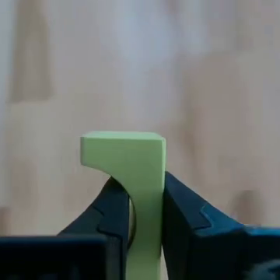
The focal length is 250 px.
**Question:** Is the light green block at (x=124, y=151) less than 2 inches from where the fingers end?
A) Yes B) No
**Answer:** A

